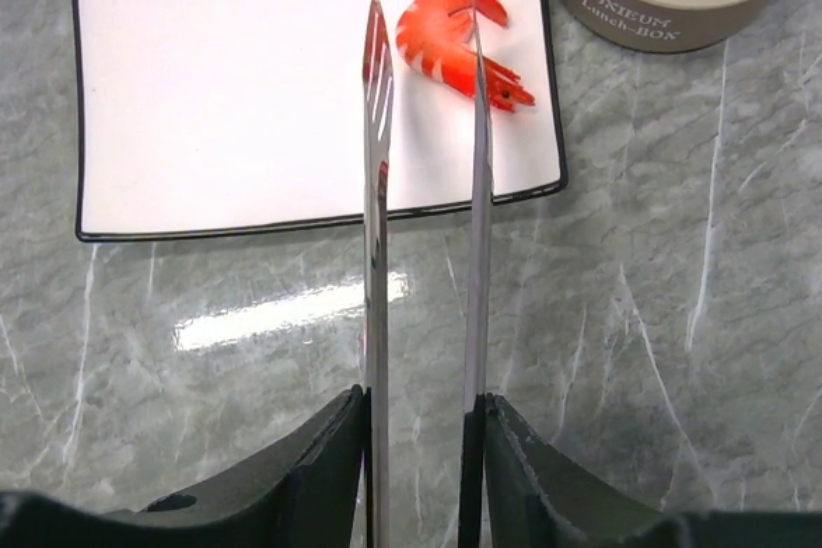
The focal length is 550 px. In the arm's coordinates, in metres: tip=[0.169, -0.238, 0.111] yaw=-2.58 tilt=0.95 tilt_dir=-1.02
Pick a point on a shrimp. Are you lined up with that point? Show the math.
Shrimp: at (434, 31)
Where the gripper would land, going straight down: (431, 394)
Offset right in the picture ~ 0.000 m
Offset up in the picture ~ 0.160 m
Picture right, in the arm's axes = (cos(yaw), sin(yaw)) = (cos(-2.58), sin(-2.58)) = (-0.846, -0.533)
Picture up, in the arm's axes = (-sin(yaw), cos(yaw)) = (0.533, -0.846)
Move = offset right * picture right + offset up * picture up = 0.000 * (-0.846, -0.533) + 0.160 * (0.533, -0.846) = (0.085, -0.135) m
Target = tip + move = (0.169, -0.238) + (0.085, -0.135) = (0.254, -0.373) m
Length of the move = sqrt(0.085**2 + (-0.135)**2) = 0.160 m
Lined up (within 0.02 m)? 0.160 >= 0.02, so no
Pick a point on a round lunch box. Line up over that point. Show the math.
Round lunch box: at (661, 27)
Where the gripper would land, going straight down: (431, 394)
Offset right in the picture ~ 0.095 m
Offset up in the picture ~ 0.154 m
Picture right, in the arm's axes = (cos(yaw), sin(yaw)) = (cos(-2.58), sin(-2.58)) = (-0.846, -0.533)
Picture up, in the arm's axes = (-sin(yaw), cos(yaw)) = (0.533, -0.846)
Move = offset right * picture right + offset up * picture up = 0.095 * (-0.846, -0.533) + 0.154 * (0.533, -0.846) = (0.002, -0.181) m
Target = tip + move = (0.169, -0.238) + (0.002, -0.181) = (0.171, -0.419) m
Length of the move = sqrt(0.002**2 + (-0.181)**2) = 0.181 m
Lined up before the move (within 0.02 m)? 0.181 >= 0.02, so no
